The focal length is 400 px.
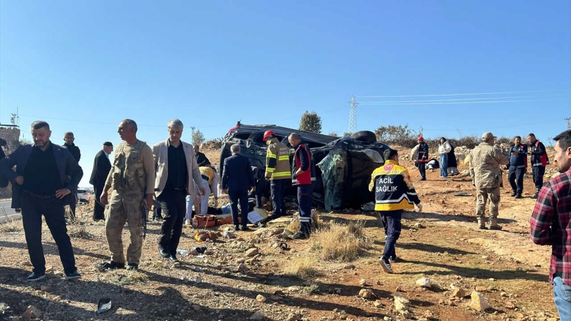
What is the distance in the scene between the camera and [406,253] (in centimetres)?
602

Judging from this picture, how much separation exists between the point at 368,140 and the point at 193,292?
20.6 feet

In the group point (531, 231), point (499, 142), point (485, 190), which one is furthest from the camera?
point (499, 142)

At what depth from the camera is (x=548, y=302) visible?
13.5 feet

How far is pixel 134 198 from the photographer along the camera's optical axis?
4461mm

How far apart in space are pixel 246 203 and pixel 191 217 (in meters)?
1.43

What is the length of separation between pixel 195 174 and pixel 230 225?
346cm

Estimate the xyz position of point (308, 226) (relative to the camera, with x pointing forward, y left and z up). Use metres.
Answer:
(6.86, -0.39, -1.14)

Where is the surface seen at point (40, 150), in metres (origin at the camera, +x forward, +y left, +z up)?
(4.29, 2.63, 0.11)

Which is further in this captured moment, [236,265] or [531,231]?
[236,265]

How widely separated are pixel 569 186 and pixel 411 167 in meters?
17.0

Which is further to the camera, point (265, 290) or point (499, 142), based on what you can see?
point (499, 142)

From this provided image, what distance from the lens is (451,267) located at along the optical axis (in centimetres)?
531

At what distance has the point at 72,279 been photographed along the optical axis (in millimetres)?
4277

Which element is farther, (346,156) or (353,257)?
(346,156)

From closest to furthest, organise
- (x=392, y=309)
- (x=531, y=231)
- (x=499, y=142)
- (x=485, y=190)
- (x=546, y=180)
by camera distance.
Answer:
(x=531, y=231) < (x=392, y=309) < (x=485, y=190) < (x=546, y=180) < (x=499, y=142)

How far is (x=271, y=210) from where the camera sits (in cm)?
984

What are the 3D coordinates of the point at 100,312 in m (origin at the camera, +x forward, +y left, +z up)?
(3.53, 1.64, -1.34)

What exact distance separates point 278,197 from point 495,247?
4.03 meters

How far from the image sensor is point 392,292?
4340 millimetres

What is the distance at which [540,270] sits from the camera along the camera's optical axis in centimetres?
520

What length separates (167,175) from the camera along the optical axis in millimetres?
4887

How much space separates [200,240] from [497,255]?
15.2 feet
